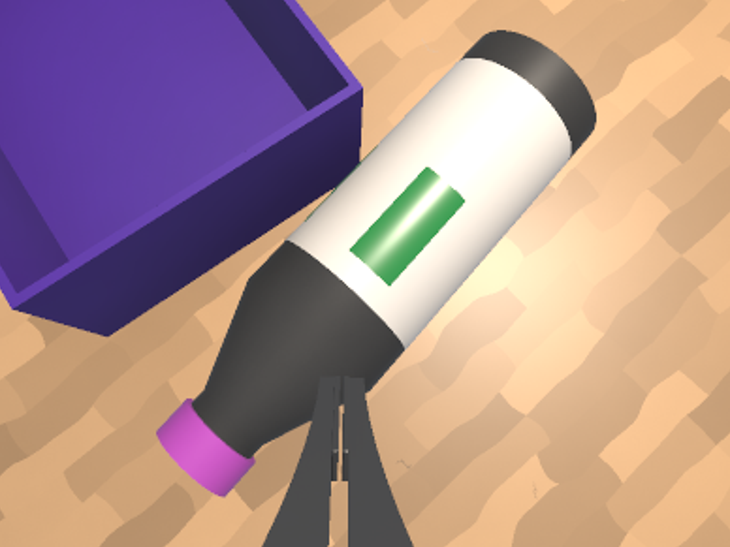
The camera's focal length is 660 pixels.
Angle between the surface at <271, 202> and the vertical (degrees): 0
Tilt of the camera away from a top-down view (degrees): 11
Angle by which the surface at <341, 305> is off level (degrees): 9
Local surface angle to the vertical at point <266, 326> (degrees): 60
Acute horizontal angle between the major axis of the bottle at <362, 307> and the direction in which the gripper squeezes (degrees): 49
